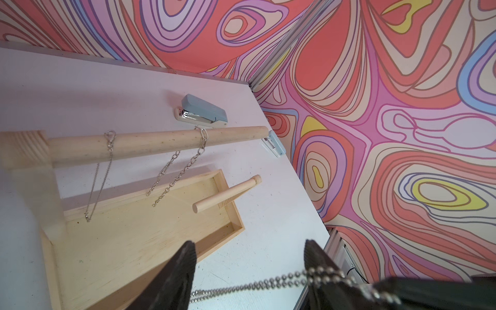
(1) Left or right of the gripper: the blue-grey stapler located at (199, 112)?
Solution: left
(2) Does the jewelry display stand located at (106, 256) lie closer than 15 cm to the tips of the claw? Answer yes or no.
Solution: no
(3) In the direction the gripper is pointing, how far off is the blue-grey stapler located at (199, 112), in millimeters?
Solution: 405 mm
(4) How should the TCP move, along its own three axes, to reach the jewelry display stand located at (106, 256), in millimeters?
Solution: left by 221 mm / down by 167 mm / forward by 108 mm
